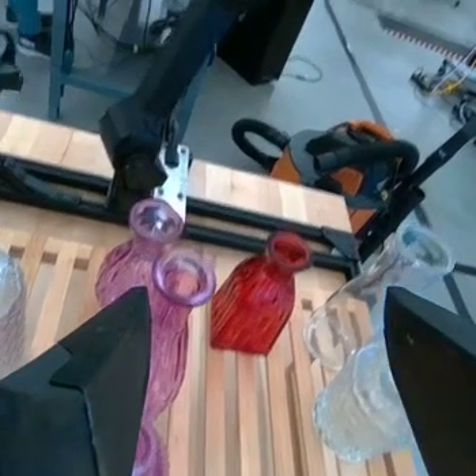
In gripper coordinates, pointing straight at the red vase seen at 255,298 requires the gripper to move down.
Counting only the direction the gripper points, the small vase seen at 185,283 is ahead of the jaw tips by 11.3 cm.
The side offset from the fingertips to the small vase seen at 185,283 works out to 3.1 cm to the left.
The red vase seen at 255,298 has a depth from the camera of 33.5 cm.
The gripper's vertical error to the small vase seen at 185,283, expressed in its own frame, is 4.6 cm down.
